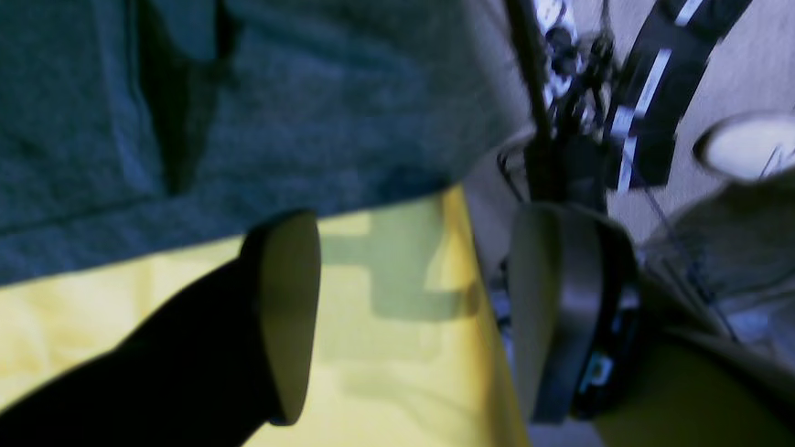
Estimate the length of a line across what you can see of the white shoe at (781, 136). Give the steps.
Physical size ~ 10.0 cm
Edges: (775, 113), (791, 168)
Size in the image = sqrt((791 - 775)**2 + (168 - 113)**2) = 57 px
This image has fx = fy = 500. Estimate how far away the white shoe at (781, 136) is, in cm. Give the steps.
Depth = focal length * physical size / size in the image = 500 * 10.0 / 57 = 87.7 cm
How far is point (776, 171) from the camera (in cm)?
86.4
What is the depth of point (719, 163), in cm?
86.0
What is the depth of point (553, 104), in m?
0.804
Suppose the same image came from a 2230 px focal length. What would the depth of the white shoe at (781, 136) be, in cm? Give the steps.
Depth = focal length * physical size / size in the image = 2230 * 10.0 / 57 = 391.2 cm
